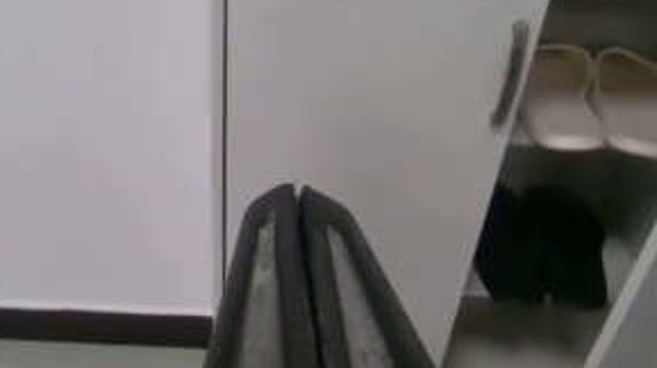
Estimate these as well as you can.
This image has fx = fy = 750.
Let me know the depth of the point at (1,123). The camera is 101 cm from the point at (1,123).
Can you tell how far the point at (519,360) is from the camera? Roughly 116 cm.
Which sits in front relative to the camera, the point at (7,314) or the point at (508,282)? The point at (508,282), I think.
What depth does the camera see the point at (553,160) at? Around 110 cm.
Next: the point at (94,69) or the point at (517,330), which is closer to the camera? The point at (94,69), it seems.
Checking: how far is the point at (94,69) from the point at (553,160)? Around 65 cm.
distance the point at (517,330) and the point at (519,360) Approximately 6 cm.
